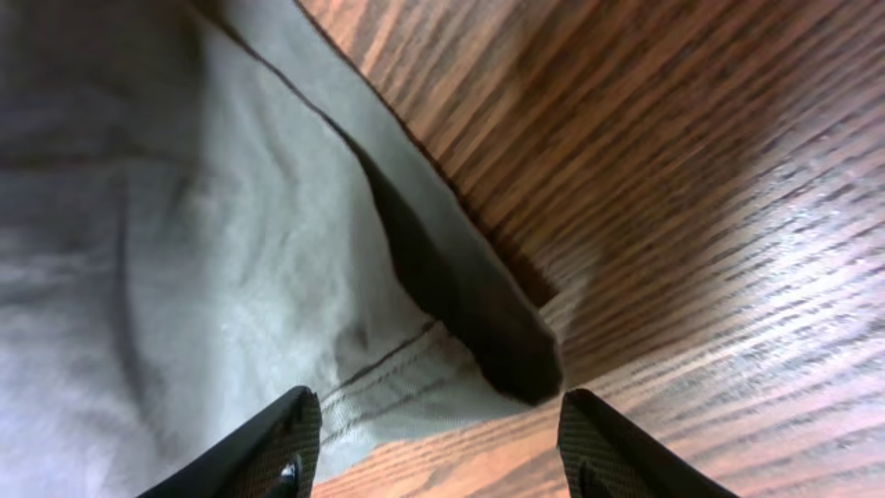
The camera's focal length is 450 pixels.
Sideways, where's the grey cloth at x=246, y=256 compared to the fingertips?
left 4.8 centimeters
What is the projected distance from the fingertips to the grey cloth at x=246, y=256 along the approach direction?
2.8 centimeters
My hand camera: how far up or down to the grey cloth at x=246, y=256 from my aim?
up 2.3 centimeters
